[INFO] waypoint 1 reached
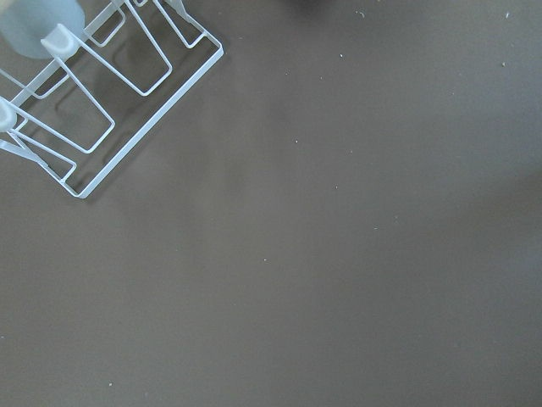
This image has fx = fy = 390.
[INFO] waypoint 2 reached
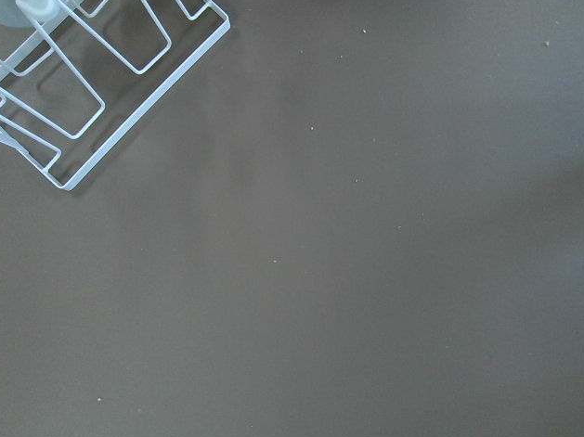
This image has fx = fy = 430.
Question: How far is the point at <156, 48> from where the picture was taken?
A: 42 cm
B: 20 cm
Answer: A

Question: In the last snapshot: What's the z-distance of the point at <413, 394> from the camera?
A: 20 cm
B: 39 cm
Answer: B

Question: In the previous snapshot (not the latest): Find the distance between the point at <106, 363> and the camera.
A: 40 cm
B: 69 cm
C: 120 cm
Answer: A

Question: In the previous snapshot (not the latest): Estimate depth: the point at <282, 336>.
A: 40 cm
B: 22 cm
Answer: A

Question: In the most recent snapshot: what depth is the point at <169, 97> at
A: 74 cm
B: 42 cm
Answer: B

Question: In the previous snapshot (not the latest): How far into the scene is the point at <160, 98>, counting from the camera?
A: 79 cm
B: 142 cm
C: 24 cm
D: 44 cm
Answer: D

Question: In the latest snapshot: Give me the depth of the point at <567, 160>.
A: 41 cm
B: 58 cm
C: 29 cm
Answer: A

